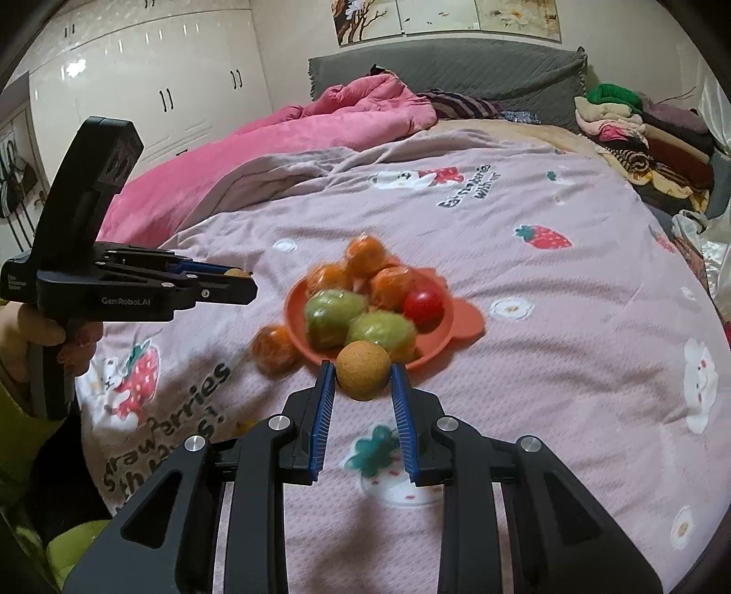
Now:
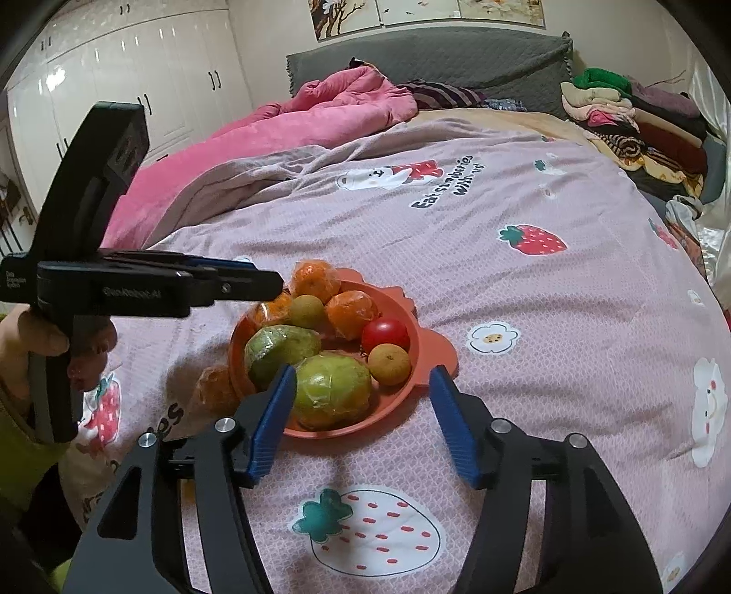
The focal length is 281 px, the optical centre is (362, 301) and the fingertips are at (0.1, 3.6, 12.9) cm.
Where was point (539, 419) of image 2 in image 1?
[552, 371]
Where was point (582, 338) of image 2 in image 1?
[585, 312]
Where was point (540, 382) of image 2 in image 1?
[551, 341]
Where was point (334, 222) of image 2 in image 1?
[371, 214]
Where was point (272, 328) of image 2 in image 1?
[329, 291]
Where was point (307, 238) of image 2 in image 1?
[348, 226]
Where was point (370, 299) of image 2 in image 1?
[411, 274]
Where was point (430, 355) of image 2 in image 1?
[462, 317]
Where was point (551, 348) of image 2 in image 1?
[559, 317]
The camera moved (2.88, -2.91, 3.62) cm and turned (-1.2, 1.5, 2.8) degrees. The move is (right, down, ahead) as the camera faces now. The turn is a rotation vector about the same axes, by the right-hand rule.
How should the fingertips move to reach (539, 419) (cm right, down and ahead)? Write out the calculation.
In image 1: (552, 371)
Lens distortion: too large to triangulate
Depth ≈ 12.7 cm
Right of the camera ≈ 10.2 cm
Down from the camera ≈ 6.8 cm
From the fingertips = (right, down, depth) - fingertips = (10.2, 6.8, 12.7) - (0.1, 3.6, 12.9) = (10.1, 3.2, -0.2) cm
Is that point where the fingertips would close? no
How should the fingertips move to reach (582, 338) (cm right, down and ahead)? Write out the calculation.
In image 1: (585, 312)
Lens distortion: too large to triangulate
Depth ≈ 14.9 cm
Right of the camera ≈ 15.3 cm
Down from the camera ≈ 2.6 cm
From the fingertips = (right, down, depth) - fingertips = (15.3, 2.6, 14.9) - (0.1, 3.6, 12.9) = (15.2, -1.0, 2.0) cm
Is that point where the fingertips would close? no
